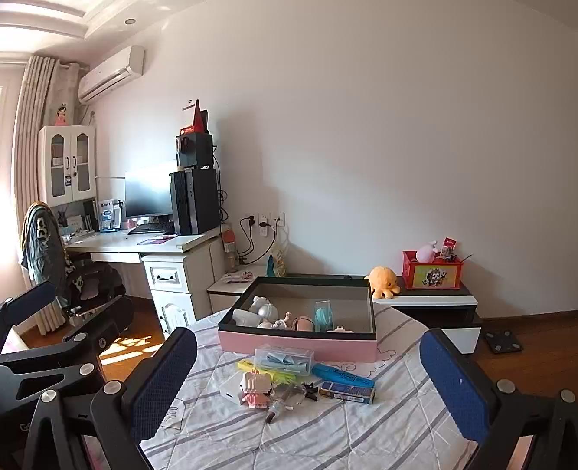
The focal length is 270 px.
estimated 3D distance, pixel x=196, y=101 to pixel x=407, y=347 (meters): 1.59
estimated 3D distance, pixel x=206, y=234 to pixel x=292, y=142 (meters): 0.73
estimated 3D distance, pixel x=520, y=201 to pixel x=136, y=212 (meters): 2.66
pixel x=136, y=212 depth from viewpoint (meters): 1.73
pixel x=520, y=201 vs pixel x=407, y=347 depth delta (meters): 0.83
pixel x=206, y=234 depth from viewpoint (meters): 1.47
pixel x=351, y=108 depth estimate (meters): 1.43
